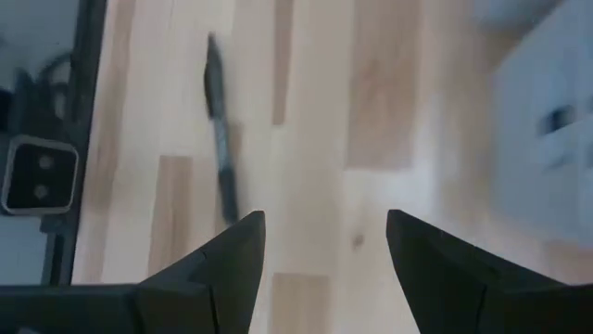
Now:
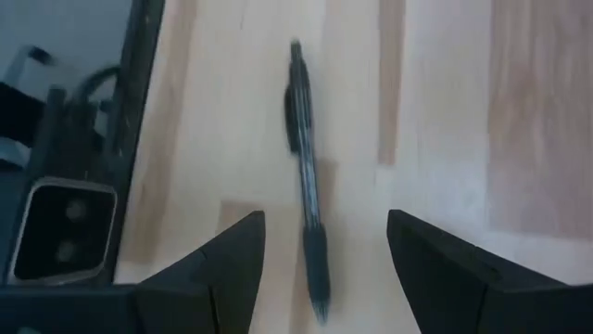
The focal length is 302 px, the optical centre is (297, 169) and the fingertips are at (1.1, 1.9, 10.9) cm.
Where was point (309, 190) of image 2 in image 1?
[222, 144]
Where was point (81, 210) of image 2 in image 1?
[51, 163]
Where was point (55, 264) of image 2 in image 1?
[34, 200]
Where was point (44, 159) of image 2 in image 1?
[19, 125]
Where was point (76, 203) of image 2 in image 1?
[47, 158]
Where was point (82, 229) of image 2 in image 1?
[53, 177]
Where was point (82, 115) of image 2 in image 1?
[46, 92]
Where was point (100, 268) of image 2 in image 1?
[68, 207]
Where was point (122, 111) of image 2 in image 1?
[77, 87]
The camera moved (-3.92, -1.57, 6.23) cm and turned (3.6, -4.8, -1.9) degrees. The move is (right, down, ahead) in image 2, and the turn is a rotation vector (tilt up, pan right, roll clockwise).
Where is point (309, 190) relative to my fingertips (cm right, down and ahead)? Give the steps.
Match in image 1: (222, 144)
Lens distortion: small
With the camera's turn undone = (222, 144) rotated by (-3.6, 4.8, 1.9) degrees = (249, 161)
Parallax in x = 249 - 309 = -60 px
Pixels from centre = 249 - 297 = -48 px
Depth = (focal length * move right - pixels from centre * move ahead) / parallax = (302 * (-3.92) - (-48) * 6.23) / (-60) = (-1183.84 - (-299.04)) / (-60) = -884.8 / (-60) = 14.7 cm
Right of the camera = (x - centre x) * depth / focal length = (309 - 297) * 14.7 / 302 = 0.6 cm
Down from the camera = (y - centre y) * depth / focal length = (190 - 169) * 14.7 / 302 = 1.0 cm
Offset = (right, down, depth) - fingertips = (0.6, 1.0, 14.7) - (1.1, 1.9, 10.9) = (-0.5, -0.9, 3.8) cm
Would the fingertips close on that exact spot? no
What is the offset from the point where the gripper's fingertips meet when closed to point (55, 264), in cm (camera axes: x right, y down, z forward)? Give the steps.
Match in image 1: (34, 200)
Lens distortion: small
With the camera's turn undone = (34, 200) rotated by (-3.6, 4.8, 1.9) degrees = (73, 209)
Parallax in y = 209 - 264 = -55 px
Pixels from centre = 209 - 169 = 40 px
Depth = (focal length * move down - pixels from centre * move ahead) / parallax = (302 * (-1.57) - 40 * 6.23) / (-55) = (-474.14 - 249.2) / (-55) = -723.34 / (-55) = 13.2 cm
Right of the camera = (x - centre x) * depth / focal length = (55 - 297) * 13.2 / 302 = -10.6 cm
Down from the camera = (y - centre y) * depth / focal length = (264 - 169) * 13.2 / 302 = 4.2 cm
Offset = (right, down, depth) - fingertips = (-10.6, 4.2, 13.2) - (1.1, 1.9, 10.9) = (-11.7, 2.3, 2.3) cm
Would the fingertips close on that exact spot? no
